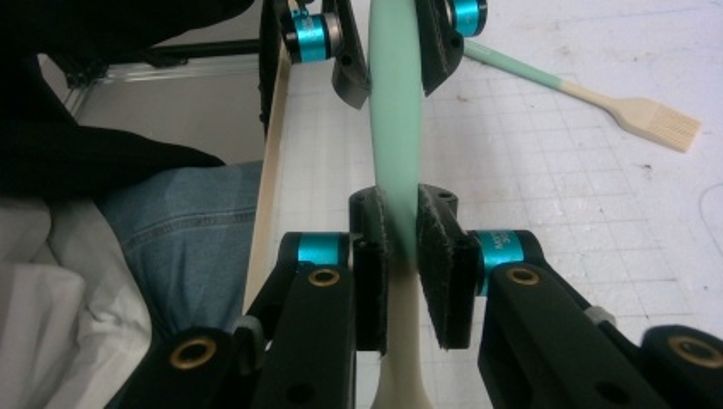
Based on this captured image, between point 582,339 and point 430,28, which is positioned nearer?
point 582,339

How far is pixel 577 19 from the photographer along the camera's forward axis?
1.118 feet

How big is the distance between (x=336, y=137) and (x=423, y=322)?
154 mm

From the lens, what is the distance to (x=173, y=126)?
124.9 cm

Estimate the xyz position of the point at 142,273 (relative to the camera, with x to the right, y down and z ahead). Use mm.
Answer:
(-196, 62, 328)

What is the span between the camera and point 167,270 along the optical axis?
13.05 inches

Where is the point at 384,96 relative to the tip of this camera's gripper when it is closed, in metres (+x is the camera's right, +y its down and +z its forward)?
(-0.003, -0.036, -0.011)

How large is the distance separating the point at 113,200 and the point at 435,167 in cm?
30.3

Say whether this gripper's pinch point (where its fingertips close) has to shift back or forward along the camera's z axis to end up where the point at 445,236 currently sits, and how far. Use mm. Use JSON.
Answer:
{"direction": "back", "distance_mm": 36}

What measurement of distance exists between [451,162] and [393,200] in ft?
0.603

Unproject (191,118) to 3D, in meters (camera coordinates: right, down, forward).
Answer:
(-0.583, -0.293, 1.263)

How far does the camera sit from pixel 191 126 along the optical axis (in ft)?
4.067

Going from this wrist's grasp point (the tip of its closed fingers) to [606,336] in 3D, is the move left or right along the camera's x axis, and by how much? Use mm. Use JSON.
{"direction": "right", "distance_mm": 26}

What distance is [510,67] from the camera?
1.013 feet

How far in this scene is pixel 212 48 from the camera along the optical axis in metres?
1.403

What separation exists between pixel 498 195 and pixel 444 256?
19.1 centimetres

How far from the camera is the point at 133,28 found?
10.72 inches

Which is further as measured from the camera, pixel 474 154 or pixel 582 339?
pixel 474 154

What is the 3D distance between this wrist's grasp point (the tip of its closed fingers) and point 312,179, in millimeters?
166

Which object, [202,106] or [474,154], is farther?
[202,106]

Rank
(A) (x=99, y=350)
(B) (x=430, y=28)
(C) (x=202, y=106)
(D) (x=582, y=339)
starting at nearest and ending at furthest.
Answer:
(D) (x=582, y=339) → (B) (x=430, y=28) → (A) (x=99, y=350) → (C) (x=202, y=106)

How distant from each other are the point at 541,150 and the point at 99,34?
334 mm

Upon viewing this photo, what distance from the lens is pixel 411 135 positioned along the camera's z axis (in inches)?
3.88

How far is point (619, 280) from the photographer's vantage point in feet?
0.699

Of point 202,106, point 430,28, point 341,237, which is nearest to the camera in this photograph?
point 341,237

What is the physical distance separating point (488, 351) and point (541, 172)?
21.6cm

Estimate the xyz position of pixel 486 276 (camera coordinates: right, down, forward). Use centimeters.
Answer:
(2.5, 1.5, 7.4)
